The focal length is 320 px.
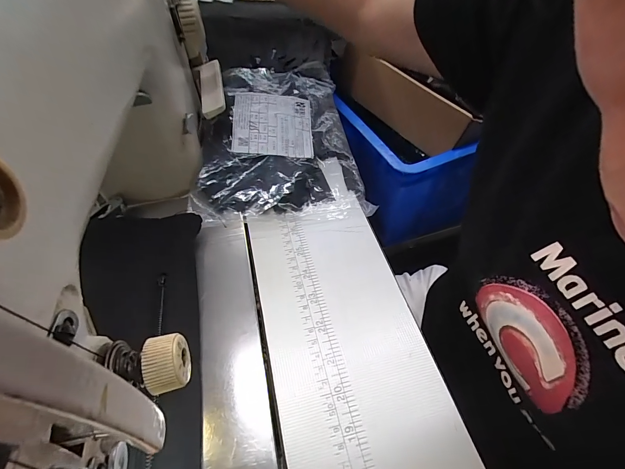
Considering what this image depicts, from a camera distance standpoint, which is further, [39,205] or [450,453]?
[39,205]

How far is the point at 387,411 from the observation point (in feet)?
0.727

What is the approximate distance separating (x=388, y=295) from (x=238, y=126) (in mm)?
240

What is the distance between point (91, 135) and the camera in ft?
1.353

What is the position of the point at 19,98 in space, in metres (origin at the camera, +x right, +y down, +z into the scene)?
(-0.331, -0.154, 0.363)

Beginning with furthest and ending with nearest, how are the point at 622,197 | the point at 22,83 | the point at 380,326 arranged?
the point at 22,83, the point at 380,326, the point at 622,197

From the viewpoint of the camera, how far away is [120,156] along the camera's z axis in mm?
292

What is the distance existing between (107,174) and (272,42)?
0.336 metres

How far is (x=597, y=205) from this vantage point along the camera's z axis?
414mm

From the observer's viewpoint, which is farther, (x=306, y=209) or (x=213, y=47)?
(x=213, y=47)

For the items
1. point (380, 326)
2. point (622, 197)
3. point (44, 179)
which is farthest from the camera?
point (44, 179)

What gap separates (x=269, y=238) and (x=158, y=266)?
151mm

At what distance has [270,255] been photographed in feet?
0.994

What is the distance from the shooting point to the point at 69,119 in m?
0.392

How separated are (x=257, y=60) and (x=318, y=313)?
1.280ft

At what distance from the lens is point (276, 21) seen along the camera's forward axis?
1.591 feet

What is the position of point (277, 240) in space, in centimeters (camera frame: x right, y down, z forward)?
(-3.4, 0.6, 31.2)

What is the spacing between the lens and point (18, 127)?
390 mm

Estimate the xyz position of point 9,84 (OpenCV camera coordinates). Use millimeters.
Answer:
(-329, -163, 349)

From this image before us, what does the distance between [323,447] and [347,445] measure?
1.6 centimetres

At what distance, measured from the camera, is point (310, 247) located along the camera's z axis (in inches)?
12.04

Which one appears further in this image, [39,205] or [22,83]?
[39,205]

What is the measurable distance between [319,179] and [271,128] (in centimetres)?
8.0
